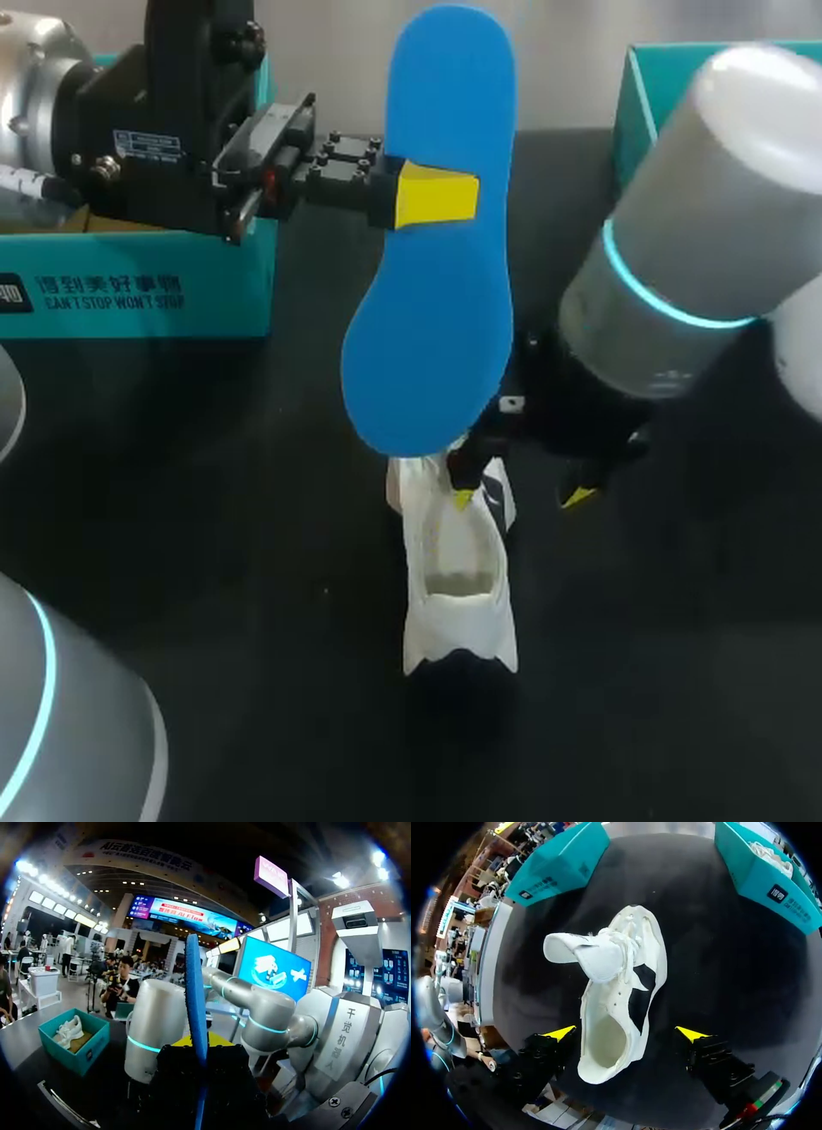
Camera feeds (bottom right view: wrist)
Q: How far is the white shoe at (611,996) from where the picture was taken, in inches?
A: About 5.9 in.
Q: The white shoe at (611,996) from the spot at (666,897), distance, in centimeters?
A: approx 24.5 cm
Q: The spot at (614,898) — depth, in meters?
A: Maybe 0.282 m.
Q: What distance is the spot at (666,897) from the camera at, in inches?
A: Looks like 9.7 in.
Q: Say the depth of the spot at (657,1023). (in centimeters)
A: Roughly 23.3 cm from the viewpoint.
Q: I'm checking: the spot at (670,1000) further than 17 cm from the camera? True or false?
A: True.
